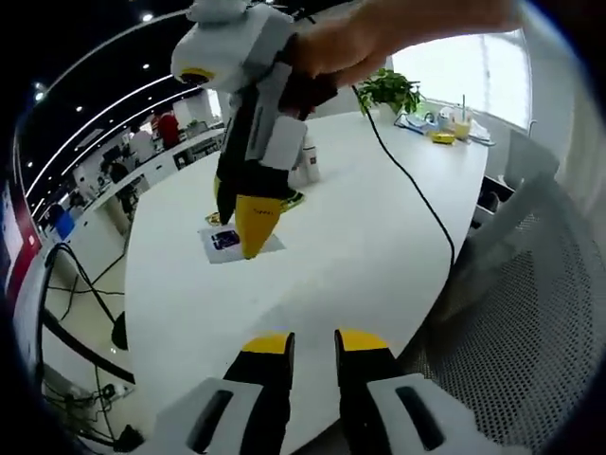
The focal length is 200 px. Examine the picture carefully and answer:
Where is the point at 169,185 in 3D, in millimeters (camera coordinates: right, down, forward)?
(-646, -248, 709)

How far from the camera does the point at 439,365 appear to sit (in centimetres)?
13.7

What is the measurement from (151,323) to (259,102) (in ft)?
1.049

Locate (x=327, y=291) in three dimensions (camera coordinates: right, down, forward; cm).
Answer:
(1.8, 6.1, 23.2)

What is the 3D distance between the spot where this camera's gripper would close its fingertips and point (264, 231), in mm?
63

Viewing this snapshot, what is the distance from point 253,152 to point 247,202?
3.2cm

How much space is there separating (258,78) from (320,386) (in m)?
0.252

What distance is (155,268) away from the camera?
11.91 inches

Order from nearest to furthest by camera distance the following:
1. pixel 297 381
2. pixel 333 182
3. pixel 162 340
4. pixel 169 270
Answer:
pixel 297 381 < pixel 162 340 < pixel 169 270 < pixel 333 182

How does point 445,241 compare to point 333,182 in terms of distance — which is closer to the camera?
point 445,241

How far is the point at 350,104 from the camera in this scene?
7.533ft

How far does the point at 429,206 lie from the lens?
32.9 cm

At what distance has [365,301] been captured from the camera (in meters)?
0.213

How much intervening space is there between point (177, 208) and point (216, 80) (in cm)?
51.1

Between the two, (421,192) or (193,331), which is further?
(421,192)

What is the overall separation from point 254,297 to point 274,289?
2.8cm

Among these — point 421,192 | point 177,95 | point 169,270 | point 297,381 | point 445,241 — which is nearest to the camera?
point 297,381

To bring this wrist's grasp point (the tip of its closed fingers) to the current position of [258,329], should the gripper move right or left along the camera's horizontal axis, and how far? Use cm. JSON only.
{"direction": "left", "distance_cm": 5.7}

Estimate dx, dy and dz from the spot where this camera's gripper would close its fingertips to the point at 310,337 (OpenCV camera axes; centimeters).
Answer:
(0.0, 5.1, 6.7)

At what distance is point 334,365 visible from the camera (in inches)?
6.50

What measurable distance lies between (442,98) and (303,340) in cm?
263.4

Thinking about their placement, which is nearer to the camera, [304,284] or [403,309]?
[403,309]

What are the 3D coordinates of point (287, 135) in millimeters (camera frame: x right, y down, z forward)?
(-14, -58, 99)

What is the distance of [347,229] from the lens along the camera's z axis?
12.15 inches

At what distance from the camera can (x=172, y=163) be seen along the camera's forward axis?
5.610 ft

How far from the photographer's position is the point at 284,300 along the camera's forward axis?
230mm

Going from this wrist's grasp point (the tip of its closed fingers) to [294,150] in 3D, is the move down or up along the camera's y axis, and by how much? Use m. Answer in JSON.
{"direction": "up", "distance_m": 0.101}
